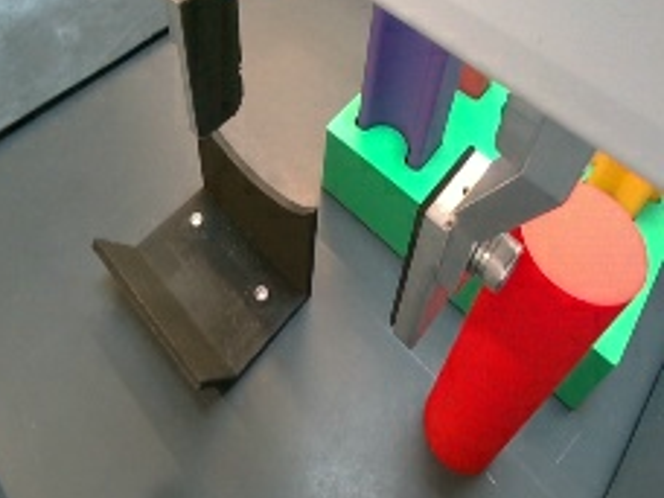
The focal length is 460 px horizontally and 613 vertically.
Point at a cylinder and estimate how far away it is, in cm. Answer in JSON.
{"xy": [583, 263], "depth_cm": 17.6}
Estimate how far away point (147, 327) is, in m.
0.335
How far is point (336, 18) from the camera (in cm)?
51.1
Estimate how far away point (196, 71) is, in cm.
15.4
